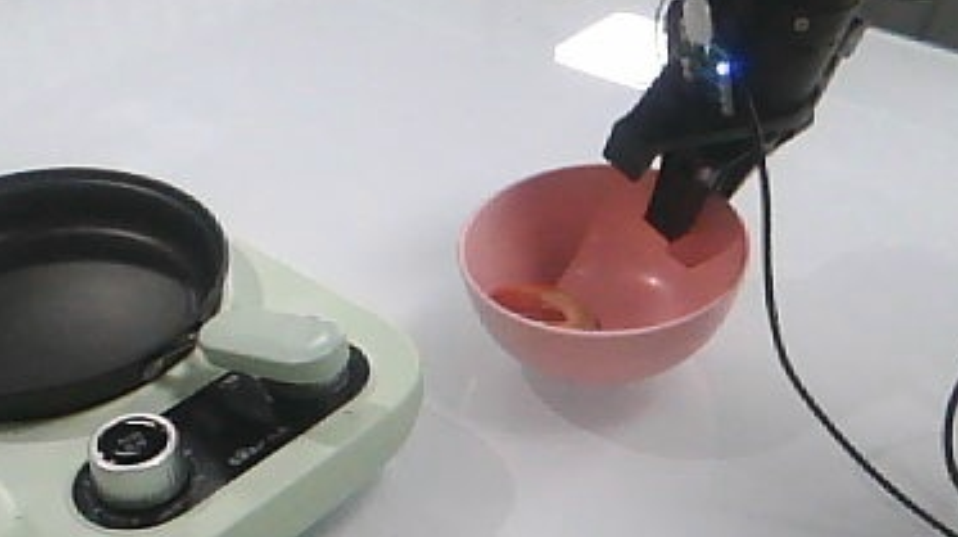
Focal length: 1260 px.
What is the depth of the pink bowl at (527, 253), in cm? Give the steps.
Actual span: about 12.7 cm
Edges: (467, 230), (722, 315)
Apparent span = sqrt((722 - 467)^2 + (315 - 230)^2) = 269 px
Distance from the camera = focal length * actual span / apparent span = 1260 * 12.7 / 269 = 59.5 cm
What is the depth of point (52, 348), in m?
0.540
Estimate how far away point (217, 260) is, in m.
0.560
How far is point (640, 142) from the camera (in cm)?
55.0
